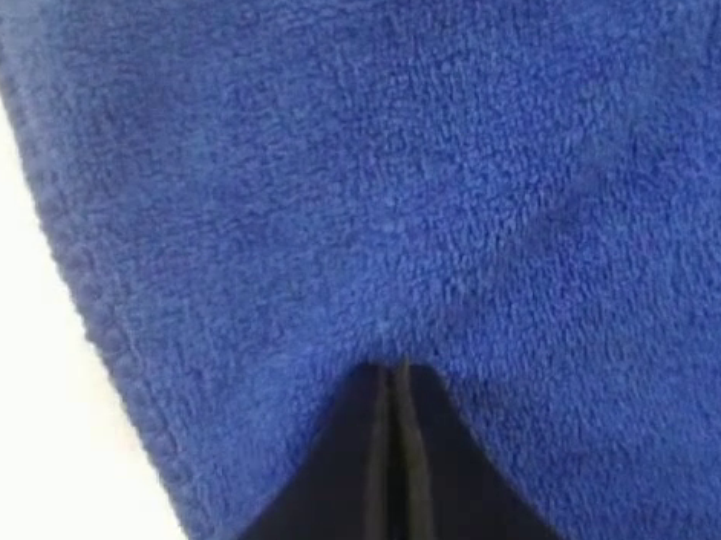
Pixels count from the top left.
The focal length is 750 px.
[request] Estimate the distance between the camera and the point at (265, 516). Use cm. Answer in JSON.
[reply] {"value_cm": 8}
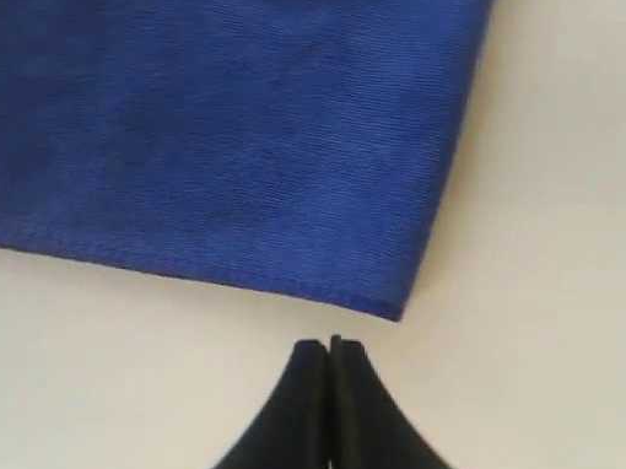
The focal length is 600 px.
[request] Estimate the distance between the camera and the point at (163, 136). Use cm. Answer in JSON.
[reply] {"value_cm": 23}
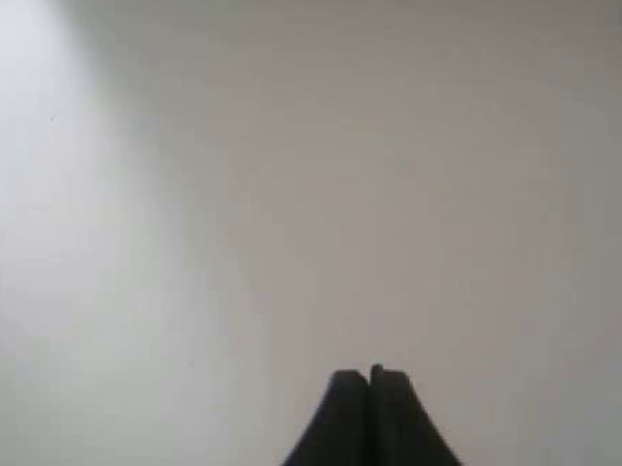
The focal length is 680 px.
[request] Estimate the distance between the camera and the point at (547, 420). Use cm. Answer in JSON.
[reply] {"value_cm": 24}
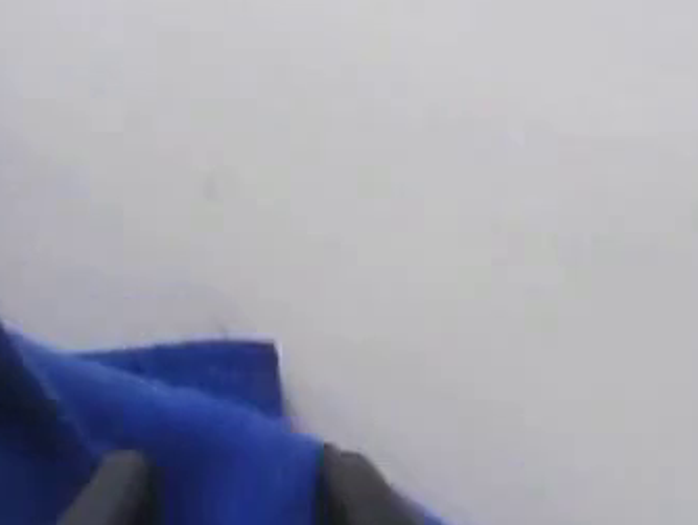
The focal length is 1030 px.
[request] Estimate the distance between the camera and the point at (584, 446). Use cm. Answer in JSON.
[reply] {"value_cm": 19}
